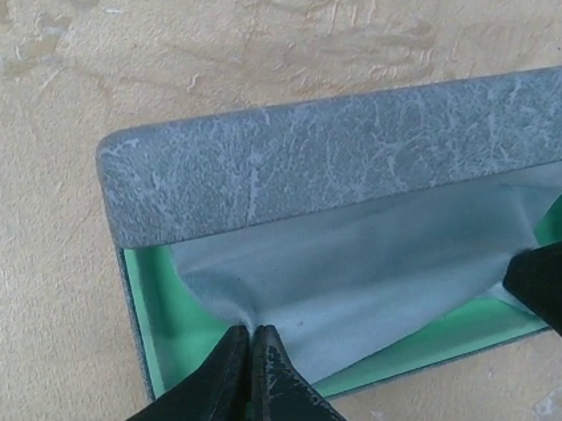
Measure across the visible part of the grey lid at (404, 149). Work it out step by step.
Real size: about 1.6 cm
Endpoints: (395, 88), (411, 189)
Size in the image = sqrt((411 - 395)^2 + (189 - 88)^2) = 102 px
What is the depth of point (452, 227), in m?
0.160
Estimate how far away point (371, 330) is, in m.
0.158
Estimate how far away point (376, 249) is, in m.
0.156
